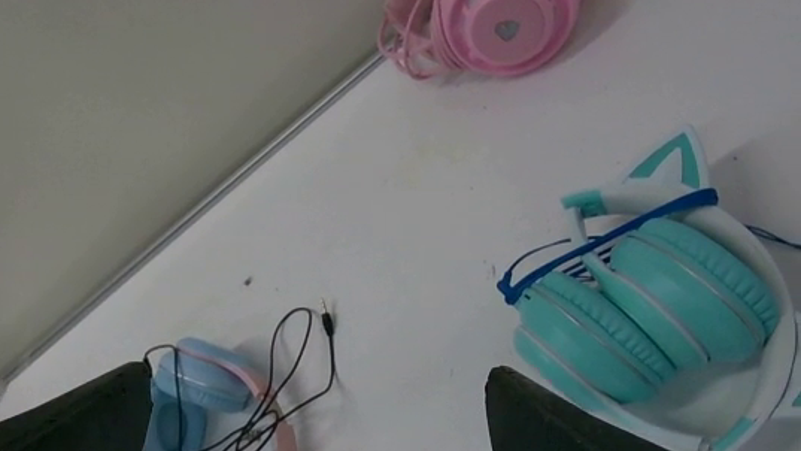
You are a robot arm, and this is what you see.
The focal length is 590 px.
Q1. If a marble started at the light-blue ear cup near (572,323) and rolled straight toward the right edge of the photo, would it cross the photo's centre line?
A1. no

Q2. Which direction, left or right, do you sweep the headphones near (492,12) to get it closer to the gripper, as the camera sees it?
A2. left

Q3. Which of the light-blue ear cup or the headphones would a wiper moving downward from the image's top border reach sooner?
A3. the headphones

